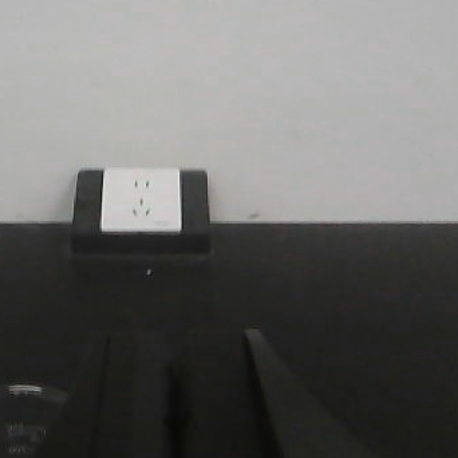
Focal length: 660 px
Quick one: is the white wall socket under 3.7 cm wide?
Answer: no
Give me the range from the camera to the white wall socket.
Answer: roughly 72.2 cm
